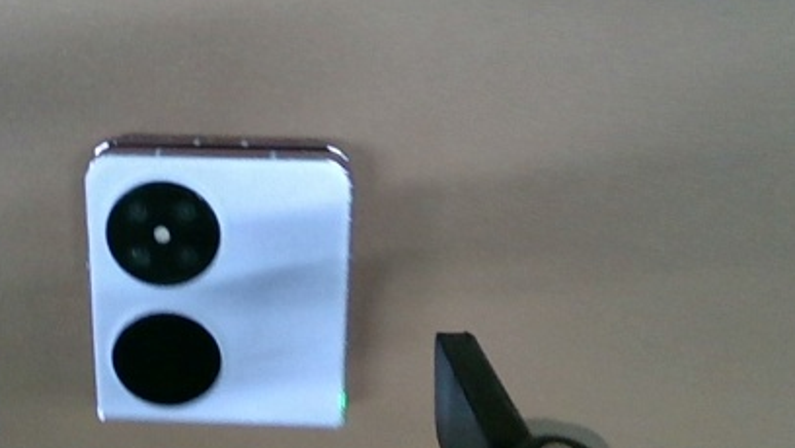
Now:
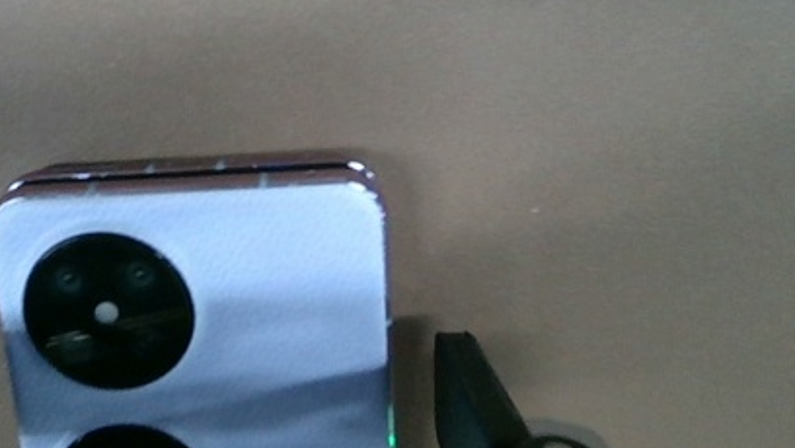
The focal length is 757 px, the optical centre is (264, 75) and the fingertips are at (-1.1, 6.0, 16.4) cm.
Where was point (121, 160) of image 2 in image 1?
[176, 134]
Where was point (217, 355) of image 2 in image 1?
[232, 268]
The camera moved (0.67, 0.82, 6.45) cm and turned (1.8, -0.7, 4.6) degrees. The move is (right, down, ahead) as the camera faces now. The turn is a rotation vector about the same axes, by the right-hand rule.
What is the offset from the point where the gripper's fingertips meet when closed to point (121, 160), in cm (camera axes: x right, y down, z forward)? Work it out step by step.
Same point in image 1: (176, 134)
Lens distortion: small
Without the rotation = (176, 134) rotated by (-1.8, 0.7, -4.6) degrees = (191, 164)
Parallax in x = 191 - 121 = 70 px
Pixels from centre = 191 - 264 = -73 px
Depth = (focal length · move right - pixels from centre · move ahead) / parallax = (757 · 0.67 - (-73) · 6.45) / 70 = (507.19 - (-470.85)) / 70 = 978.04 / 70 = 14.0 cm
Right of the camera = (x - centre x) · depth / focal length = (121 - 264) · 14.0 / 757 = -2.6 cm
Down from the camera = (y - centre y) · depth / focal length = (160 - 75) · 14.0 / 757 = 1.6 cm
Offset = (right, down, depth) - fingertips = (-2.6, 1.6, 14.0) - (-1.1, 6.0, 16.4) = (-1.5, -4.4, -2.4) cm
Between the fingers? no
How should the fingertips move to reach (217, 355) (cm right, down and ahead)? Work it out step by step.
Same point in image 1: (232, 268)
Lens distortion: small
Without the rotation = (232, 268) rotated by (-1.8, 0.7, -4.6) degrees = (258, 295)
Parallax in y = 295 - 355 = -60 px
Pixels from centre = 295 - 75 = 220 px
Depth = (focal length · move down - pixels from centre · move ahead) / parallax = (757 · 0.82 - 220 · 6.45) / (-60) = (620.74 - 1419) / (-60) = -798.26 / (-60) = 13.3 cm
Right of the camera = (x - centre x) · depth / focal length = (217 - 264) · 13.3 / 757 = -0.8 cm
Down from the camera = (y - centre y) · depth / focal length = (355 - 75) · 13.3 / 757 = 4.9 cm
Offset = (right, down, depth) - fingertips = (-0.8, 4.9, 13.3) - (-1.1, 6.0, 16.4) = (0.3, -1.1, -3.1) cm
Between the fingers? maybe
